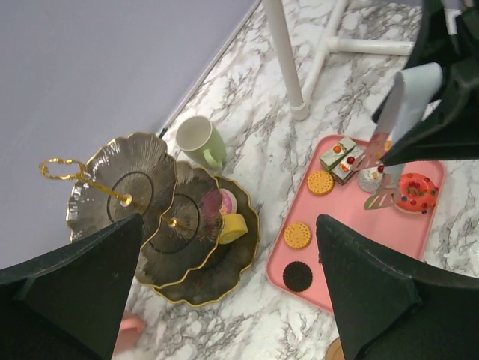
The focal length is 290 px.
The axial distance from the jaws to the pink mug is 4.7 cm.
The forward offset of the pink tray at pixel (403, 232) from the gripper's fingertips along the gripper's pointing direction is 16.2 cm.
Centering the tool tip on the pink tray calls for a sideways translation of 26.8 cm right.
